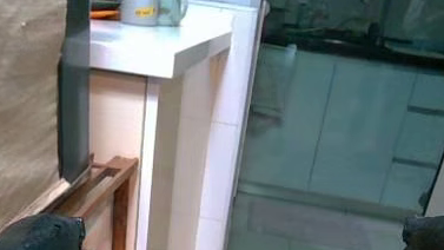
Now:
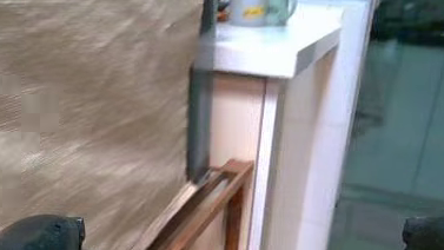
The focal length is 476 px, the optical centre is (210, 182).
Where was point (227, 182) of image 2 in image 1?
[110, 178]
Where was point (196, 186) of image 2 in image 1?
[71, 183]
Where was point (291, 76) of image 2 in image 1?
[170, 76]
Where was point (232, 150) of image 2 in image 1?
[117, 147]
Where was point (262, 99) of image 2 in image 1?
[144, 98]
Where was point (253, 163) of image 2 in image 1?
[137, 160]
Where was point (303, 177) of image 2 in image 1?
[201, 174]
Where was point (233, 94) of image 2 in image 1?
[118, 92]
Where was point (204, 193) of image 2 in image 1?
[85, 190]
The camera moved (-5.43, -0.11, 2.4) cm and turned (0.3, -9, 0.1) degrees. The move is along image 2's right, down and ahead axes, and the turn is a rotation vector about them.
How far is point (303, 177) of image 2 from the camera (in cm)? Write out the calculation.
In image 1: (201, 174)
Lens distortion: small
Without the rotation = (201, 174) rotated by (-0.3, 9, -0.1) degrees = (276, 176)
Shift in x = 276 − 303 = -27 px
Pixels from centre = 276 − 210 = 66 px
Depth = (focal length × move right − pixels from centre × move ahead) ÷ shift = (476 × (-5.43) − 66 × 2.4) ÷ (-27) = (-2584.68 − 158.4) ÷ (-27) = -2743.08 ÷ (-27) = 101.6 cm
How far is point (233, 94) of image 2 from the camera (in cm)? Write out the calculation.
In image 1: (118, 92)
Lens distortion: small
Without the rotation = (118, 92) rotated by (-0.3, 9, -0.1) degrees = (194, 96)
Shift in x = 194 − 233 = -39 px
Pixels from centre = 194 − 210 = -16 px
Depth = (focal length × move right − pixels from centre × move ahead) ÷ shift = (476 × (-5.43) − (-16) × 2.4) ÷ (-39) = (-2584.68 − (-38.4)) ÷ (-39) = -2546.28 ÷ (-39) = 65.3 cm
